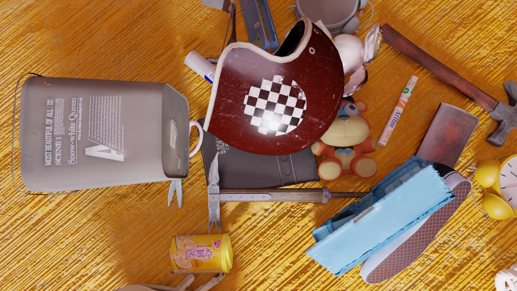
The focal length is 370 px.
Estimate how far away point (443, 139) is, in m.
0.656
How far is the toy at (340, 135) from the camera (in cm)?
66.1
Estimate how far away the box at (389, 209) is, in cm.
58.9
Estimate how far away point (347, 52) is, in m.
0.641
